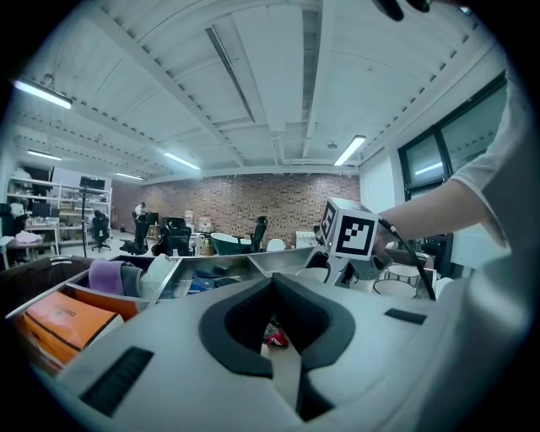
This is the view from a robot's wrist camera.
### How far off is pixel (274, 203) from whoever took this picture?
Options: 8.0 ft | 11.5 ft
11.5 ft

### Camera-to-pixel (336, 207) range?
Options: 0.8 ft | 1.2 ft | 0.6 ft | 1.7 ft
0.6 ft

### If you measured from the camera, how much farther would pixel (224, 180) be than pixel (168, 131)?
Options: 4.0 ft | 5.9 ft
5.9 ft

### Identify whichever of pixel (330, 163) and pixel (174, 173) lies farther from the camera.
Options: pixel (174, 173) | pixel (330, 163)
pixel (174, 173)

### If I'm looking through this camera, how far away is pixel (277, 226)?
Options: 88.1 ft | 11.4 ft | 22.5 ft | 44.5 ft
11.4 ft

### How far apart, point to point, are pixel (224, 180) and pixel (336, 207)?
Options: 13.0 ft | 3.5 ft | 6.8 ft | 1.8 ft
13.0 ft

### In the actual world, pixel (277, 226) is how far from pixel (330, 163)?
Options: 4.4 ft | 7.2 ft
7.2 ft

